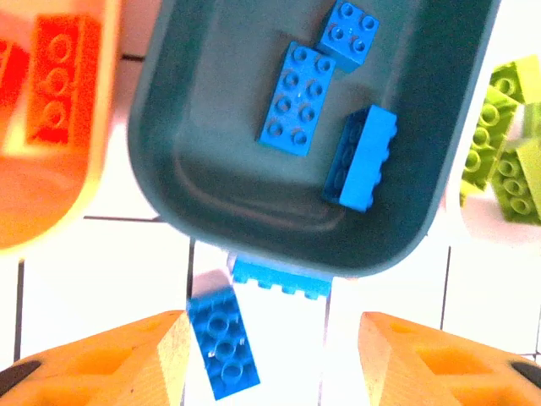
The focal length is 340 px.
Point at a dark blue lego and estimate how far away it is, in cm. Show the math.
Position in the image: (215, 313)
Endpoints: (208, 294), (239, 390)
Span in pixels = √((239 - 208)² + (390 - 294)²) = 101 px
True span ≈ 6.5 cm
Distance from the camera = focal length · true span / span in pixels = 340 · 6.5 / 101 = 21.9 cm
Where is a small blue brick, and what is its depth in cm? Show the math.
Position in the image: (348, 34)
Endpoints: (325, 25), (369, 48)
Span in pixels = √((369 - 325)² + (48 - 25)²) = 50 px
True span ≈ 3.3 cm
Distance from the camera = focal length · true span / span in pixels = 340 · 3.3 / 50 = 22.4 cm
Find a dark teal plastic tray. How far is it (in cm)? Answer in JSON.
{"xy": [241, 194], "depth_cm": 22.3}
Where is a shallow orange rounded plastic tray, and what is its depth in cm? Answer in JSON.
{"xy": [49, 169], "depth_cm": 19.6}
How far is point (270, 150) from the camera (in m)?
0.227
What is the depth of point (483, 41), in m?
0.184
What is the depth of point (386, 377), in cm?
7.2
